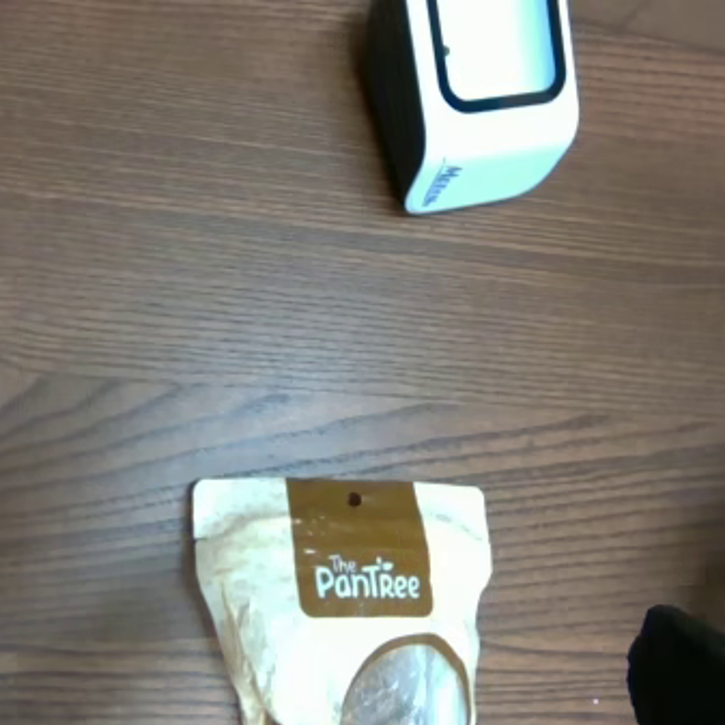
Give the horizontal offset in the image from the fingertips to the brown PanTree snack pouch located at 343,562. (Unit: cm) Estimate: 2.1cm to the right.
Going 40cm along the direction the fingers point: short of the brown PanTree snack pouch located at 343,562 still? no
